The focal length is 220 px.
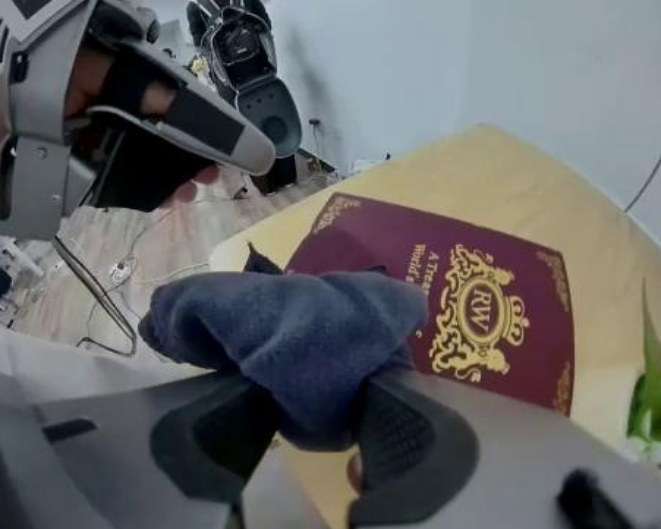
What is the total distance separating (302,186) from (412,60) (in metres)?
1.127

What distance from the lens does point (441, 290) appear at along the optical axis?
0.145 metres

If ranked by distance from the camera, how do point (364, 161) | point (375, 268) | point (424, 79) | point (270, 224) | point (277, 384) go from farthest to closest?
1. point (364, 161)
2. point (424, 79)
3. point (270, 224)
4. point (375, 268)
5. point (277, 384)

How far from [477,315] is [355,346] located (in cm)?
10.0

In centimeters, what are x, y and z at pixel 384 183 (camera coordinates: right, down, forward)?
(7.4, -10.8, 28.5)

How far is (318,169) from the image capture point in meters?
1.700

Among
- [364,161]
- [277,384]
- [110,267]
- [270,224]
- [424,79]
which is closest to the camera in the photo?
[277,384]

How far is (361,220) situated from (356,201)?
2.6 centimetres

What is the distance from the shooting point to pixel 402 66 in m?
0.656

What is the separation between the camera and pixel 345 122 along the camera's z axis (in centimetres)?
114.1

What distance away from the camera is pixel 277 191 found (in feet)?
5.253

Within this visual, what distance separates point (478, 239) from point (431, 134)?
799 mm

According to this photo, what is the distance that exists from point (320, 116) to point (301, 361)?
5.247ft

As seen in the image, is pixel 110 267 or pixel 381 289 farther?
pixel 110 267

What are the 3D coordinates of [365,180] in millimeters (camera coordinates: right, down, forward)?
(49, -114, 291)

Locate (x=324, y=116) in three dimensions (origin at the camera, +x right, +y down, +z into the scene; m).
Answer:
(-0.027, -0.961, 1.266)

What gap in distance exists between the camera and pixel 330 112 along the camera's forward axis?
1194 millimetres

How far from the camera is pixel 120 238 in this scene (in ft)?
5.060

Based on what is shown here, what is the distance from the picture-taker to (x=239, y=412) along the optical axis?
0.221 feet

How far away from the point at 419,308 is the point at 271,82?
1.503 meters

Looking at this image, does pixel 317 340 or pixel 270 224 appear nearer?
pixel 317 340

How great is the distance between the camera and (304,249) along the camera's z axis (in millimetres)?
177

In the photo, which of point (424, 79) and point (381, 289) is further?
point (424, 79)
